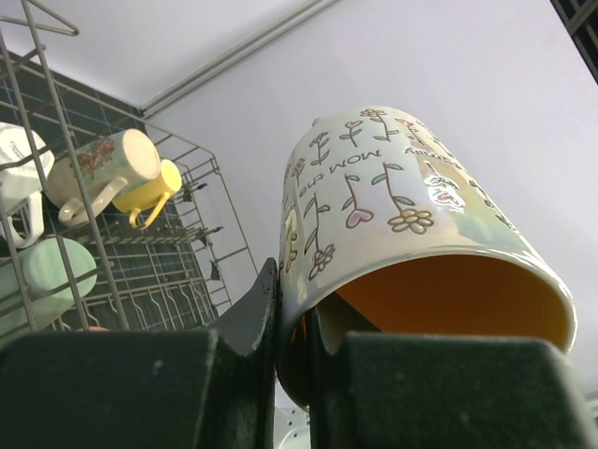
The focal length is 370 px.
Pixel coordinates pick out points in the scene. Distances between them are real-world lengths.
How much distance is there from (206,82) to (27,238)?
66.3 cm

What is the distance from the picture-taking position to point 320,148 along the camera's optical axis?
5.46 inches

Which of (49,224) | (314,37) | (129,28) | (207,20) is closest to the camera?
(49,224)

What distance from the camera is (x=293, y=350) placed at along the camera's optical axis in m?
0.110

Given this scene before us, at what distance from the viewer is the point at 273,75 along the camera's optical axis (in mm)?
888

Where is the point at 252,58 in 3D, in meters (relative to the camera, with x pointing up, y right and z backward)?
(0.415, -0.117, -0.903)

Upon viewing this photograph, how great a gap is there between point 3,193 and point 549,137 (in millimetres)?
884

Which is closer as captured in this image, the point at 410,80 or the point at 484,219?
the point at 484,219

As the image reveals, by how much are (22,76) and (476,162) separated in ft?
2.830

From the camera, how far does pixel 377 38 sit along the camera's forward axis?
32.36 inches

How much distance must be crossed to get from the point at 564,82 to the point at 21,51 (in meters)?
1.022

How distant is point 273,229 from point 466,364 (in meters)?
0.854

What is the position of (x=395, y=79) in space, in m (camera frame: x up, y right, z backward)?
(0.327, 0.213, -0.810)

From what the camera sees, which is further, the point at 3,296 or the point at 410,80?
the point at 410,80

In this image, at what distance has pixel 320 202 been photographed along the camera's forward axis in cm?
11.5

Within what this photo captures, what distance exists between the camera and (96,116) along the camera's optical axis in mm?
754

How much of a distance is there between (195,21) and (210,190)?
14.89 inches

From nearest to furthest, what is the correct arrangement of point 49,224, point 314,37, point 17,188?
point 17,188 < point 49,224 < point 314,37

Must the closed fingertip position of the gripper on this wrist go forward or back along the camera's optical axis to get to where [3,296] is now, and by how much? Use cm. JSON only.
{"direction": "forward", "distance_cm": 16.1}

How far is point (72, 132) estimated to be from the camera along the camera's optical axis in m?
0.654

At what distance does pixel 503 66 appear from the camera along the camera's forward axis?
29.55 inches

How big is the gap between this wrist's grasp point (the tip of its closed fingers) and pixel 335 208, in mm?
50

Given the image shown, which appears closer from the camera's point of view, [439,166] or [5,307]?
[439,166]

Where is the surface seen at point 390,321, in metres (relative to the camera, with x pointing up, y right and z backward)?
(-0.040, 0.038, -0.154)

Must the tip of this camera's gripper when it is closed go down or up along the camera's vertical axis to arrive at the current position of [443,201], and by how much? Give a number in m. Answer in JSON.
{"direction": "up", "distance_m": 0.025}

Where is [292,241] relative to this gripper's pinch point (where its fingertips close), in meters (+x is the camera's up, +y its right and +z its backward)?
(0.013, 0.001, 0.032)

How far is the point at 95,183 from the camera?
487mm
